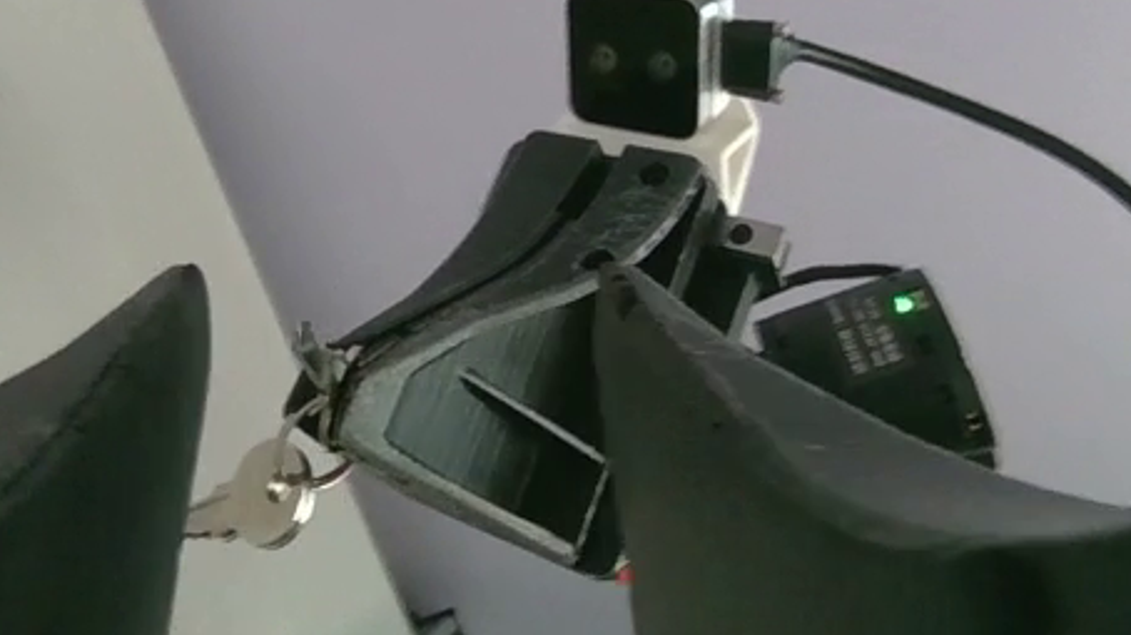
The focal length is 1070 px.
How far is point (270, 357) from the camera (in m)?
0.818
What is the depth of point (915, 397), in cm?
29.0
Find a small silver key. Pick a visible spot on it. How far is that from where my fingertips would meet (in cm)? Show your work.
Where the fingertips would meet: pixel (400, 293), depth ≈ 14.9 cm
Small silver key: pixel (255, 509), depth ≈ 19.6 cm
Ahead = object depth - fingertip depth = 19.6 - 14.9 = 4.7 cm
Right of the fingertips ≈ -2.7 cm
Down from the fingertips ≈ 4.5 cm
Distance = √(ahead² + right² + down²) = √(4.7² + (-2.7)² + 4.5²) = 7.0 cm
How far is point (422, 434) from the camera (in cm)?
20.5
